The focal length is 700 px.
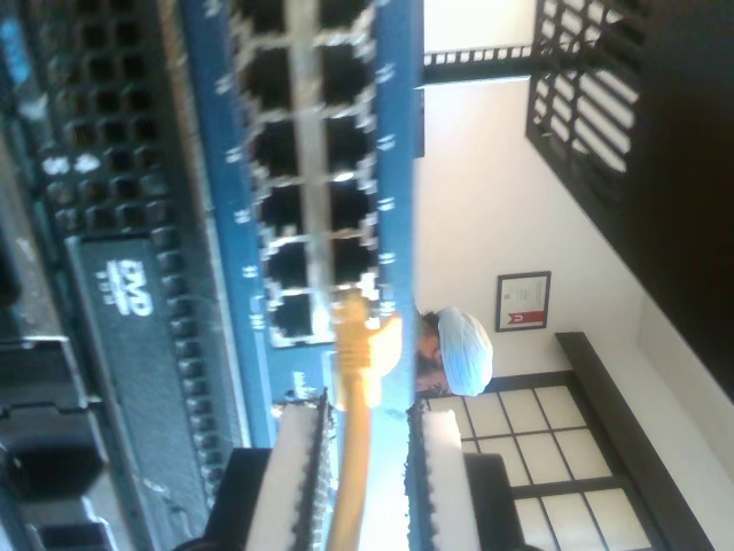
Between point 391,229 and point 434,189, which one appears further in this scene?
point 434,189

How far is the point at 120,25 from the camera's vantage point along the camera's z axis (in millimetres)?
118

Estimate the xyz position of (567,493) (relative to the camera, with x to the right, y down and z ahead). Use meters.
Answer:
(1.058, 1.214, 3.882)

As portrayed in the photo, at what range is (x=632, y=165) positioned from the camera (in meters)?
0.396

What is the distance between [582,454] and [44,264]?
423.6 centimetres

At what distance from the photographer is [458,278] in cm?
395.3

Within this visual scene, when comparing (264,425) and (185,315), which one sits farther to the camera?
(264,425)

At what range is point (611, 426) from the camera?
13.256 feet

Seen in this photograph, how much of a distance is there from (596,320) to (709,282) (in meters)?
4.284

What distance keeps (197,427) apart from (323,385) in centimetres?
3.3

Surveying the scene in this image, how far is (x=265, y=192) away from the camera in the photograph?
0.149 meters

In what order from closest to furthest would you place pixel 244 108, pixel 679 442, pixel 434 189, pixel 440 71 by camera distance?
pixel 244 108 < pixel 440 71 < pixel 434 189 < pixel 679 442

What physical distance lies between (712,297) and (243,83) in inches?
10.35

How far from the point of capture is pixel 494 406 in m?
4.345

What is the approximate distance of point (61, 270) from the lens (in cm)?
14.2

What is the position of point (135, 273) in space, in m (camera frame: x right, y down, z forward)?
(-0.049, 0.000, 0.143)

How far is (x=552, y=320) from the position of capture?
14.302 ft

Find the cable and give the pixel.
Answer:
(352, 458)
